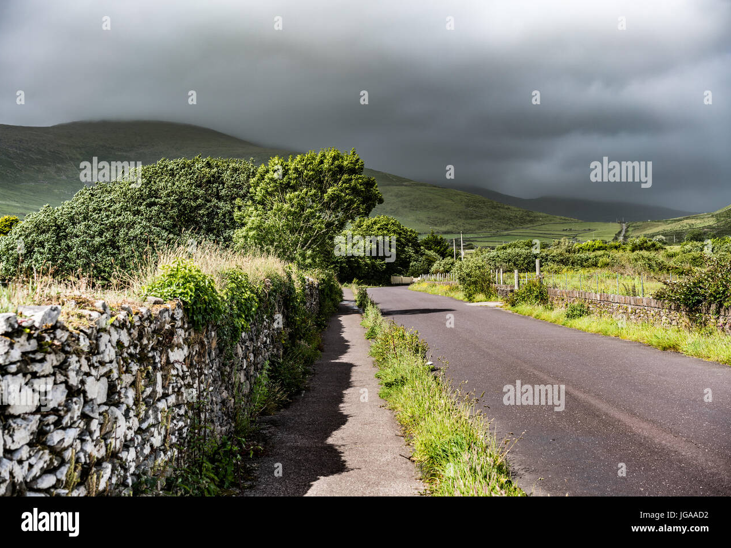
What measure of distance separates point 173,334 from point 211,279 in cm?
138

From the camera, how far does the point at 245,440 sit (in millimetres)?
6592

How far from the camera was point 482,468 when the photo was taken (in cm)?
476

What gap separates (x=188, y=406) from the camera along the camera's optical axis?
506 centimetres

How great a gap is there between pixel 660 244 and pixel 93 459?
71.5 m

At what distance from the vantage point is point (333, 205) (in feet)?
99.4

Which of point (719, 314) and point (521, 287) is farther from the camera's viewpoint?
point (521, 287)

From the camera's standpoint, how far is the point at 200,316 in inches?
209

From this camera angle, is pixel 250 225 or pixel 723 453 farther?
pixel 250 225

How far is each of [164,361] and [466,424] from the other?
3.59 metres

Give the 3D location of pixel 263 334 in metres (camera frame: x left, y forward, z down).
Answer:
(1.98, 9.53, 1.18)

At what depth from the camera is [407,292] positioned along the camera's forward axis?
52.8 m

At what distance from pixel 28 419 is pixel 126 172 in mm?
26510

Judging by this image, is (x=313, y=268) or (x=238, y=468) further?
(x=313, y=268)

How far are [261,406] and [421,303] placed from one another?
25.9 metres

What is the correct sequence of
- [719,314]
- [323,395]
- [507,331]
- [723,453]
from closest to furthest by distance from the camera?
[723,453], [323,395], [719,314], [507,331]

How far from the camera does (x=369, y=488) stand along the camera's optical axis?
5.32 metres

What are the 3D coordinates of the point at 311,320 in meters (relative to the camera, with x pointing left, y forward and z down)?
(1.94, 17.76, 1.68)

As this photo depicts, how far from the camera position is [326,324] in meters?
21.5

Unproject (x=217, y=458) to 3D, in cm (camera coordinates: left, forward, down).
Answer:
(169, 560, 211)

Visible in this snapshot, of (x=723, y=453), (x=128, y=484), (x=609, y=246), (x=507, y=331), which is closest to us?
(x=128, y=484)

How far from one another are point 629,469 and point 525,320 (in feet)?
51.8

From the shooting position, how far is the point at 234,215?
31520 mm
